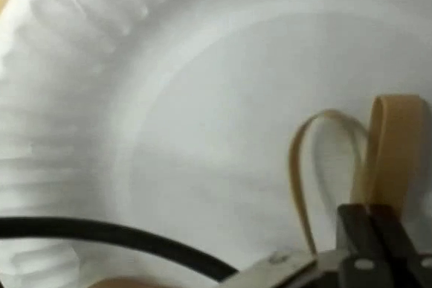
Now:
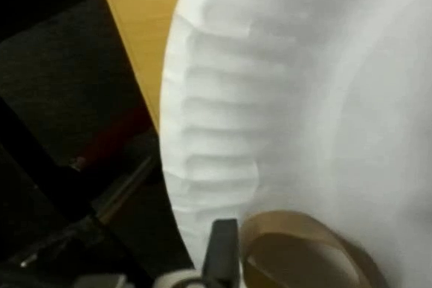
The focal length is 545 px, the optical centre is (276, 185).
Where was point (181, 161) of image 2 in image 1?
[7, 261]
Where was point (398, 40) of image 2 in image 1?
[152, 132]
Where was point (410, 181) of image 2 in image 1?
[202, 231]
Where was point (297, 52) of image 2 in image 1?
[78, 156]
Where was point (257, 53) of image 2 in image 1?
[44, 164]
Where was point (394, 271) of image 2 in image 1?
out of view
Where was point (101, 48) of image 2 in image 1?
out of view
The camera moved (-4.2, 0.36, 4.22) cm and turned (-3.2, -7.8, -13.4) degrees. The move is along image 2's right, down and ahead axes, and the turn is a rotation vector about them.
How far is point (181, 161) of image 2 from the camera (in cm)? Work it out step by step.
In image 1: (7, 261)
Lens distortion: small
With the camera's turn undone = (7, 261) rotated by (3.2, 7.8, 13.4) degrees = (88, 175)
Parallax in x = 88 - 181 = -93 px
Pixels from centre = 88 - 276 = -188 px
Depth = (focal length * move right - pixels from centre * move ahead) / parallax = (545 * (-4.2) - (-188) * 4.22) / (-93) = (-2289 - (-793.36)) / (-93) = -1495.64 / (-93) = 16.1 cm
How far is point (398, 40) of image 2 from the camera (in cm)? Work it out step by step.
In image 1: (152, 132)
Lens distortion: small
With the camera's turn undone = (152, 132) rotated by (3.2, 7.8, 13.4) degrees = (246, 84)
Parallax in x = 246 - 398 = -152 px
Pixels from centre = 246 - 276 = -30 px
Depth = (focal length * move right - pixels from centre * move ahead) / parallax = (545 * (-4.2) - (-30) * 4.22) / (-152) = (-2289 - (-126.6)) / (-152) = -2162.4 / (-152) = 14.2 cm
